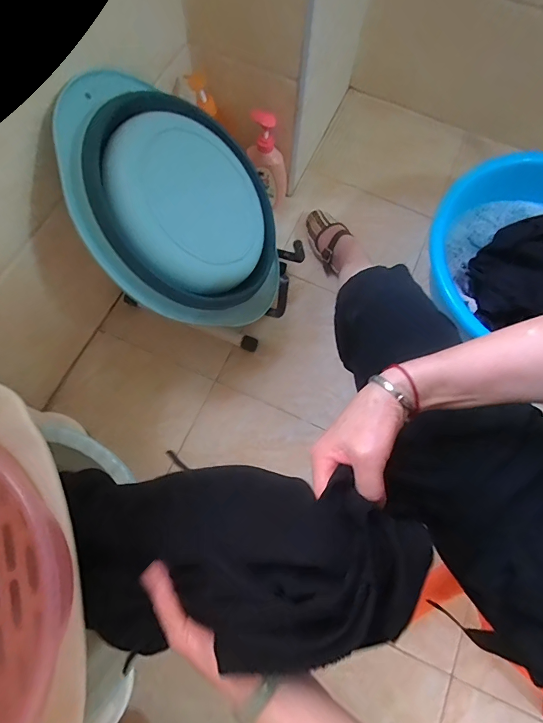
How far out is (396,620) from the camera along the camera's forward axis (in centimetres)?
30.2

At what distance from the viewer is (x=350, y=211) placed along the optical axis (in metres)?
0.979

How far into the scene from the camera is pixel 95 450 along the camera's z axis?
21.35 inches

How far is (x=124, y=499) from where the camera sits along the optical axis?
500 mm

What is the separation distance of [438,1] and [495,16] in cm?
23.2

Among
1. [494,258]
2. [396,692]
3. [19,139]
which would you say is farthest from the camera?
[494,258]

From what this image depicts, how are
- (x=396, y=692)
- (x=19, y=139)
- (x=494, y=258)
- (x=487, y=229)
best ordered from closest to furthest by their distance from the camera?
(x=19, y=139), (x=396, y=692), (x=494, y=258), (x=487, y=229)

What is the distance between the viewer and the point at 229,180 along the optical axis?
0.657m

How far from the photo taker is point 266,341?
859 millimetres

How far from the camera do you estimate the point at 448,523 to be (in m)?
0.440

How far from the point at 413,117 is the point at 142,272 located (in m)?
0.900

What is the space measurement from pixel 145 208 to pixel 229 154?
0.213 metres

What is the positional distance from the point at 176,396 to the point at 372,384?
56.2cm

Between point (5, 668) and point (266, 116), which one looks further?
point (266, 116)

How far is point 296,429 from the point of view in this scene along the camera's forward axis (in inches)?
32.10

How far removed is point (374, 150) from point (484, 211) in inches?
12.31

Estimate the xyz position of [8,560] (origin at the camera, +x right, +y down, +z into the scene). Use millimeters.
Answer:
(-304, 230, 460)

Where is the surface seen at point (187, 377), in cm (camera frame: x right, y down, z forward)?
(-17.4, 3.4, 82.8)

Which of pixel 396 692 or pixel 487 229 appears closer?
pixel 396 692

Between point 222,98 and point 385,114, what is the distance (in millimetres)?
489

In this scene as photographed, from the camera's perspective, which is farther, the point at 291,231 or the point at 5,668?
the point at 291,231

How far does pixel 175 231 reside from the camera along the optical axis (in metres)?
0.570

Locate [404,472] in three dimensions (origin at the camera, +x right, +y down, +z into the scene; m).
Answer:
(0.155, 0.129, 0.464)
